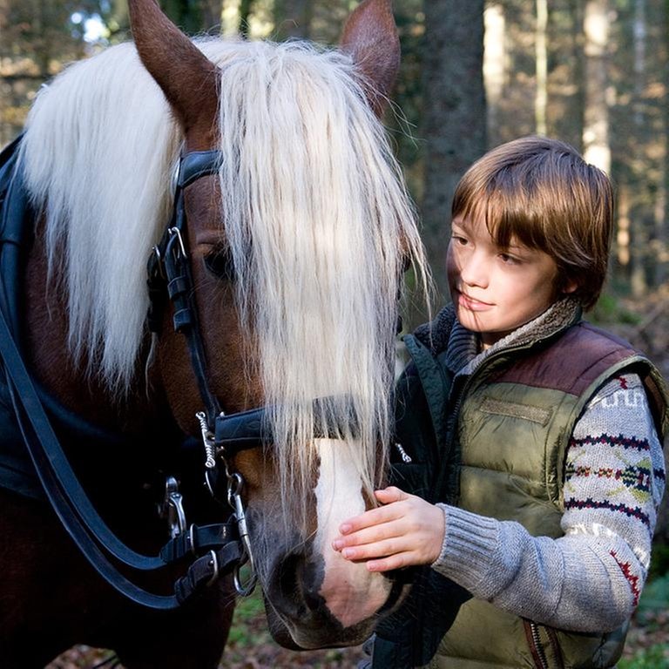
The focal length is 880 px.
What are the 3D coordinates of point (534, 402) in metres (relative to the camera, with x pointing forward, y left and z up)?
(1.79, -0.41, -0.14)

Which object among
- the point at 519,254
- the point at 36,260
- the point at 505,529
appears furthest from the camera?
the point at 36,260

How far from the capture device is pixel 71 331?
2.16m

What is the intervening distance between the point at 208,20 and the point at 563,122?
1653 centimetres

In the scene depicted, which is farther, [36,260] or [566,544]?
[36,260]

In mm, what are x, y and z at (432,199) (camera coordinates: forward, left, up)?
(5176, -577, 793)

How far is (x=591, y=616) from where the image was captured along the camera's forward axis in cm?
160

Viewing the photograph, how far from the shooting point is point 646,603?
4.77 m

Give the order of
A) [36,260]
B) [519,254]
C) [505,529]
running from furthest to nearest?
[36,260], [519,254], [505,529]

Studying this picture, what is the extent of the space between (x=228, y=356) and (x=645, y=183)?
72.1ft

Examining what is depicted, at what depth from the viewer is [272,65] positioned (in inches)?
75.1

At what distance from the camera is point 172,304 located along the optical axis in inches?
75.0

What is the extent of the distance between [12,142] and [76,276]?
27.3 inches

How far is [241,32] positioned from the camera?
2.50 m

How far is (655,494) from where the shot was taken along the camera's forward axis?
1.73 m

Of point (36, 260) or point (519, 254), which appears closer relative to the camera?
point (519, 254)

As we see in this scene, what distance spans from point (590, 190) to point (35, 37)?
8439 millimetres

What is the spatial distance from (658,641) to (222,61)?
3940 mm

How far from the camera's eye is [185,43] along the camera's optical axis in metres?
1.85

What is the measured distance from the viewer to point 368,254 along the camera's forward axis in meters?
1.67

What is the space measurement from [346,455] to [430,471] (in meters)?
0.44

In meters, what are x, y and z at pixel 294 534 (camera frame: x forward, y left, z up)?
(1.59, 0.07, -0.36)

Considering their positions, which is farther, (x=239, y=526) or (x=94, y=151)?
(x=94, y=151)
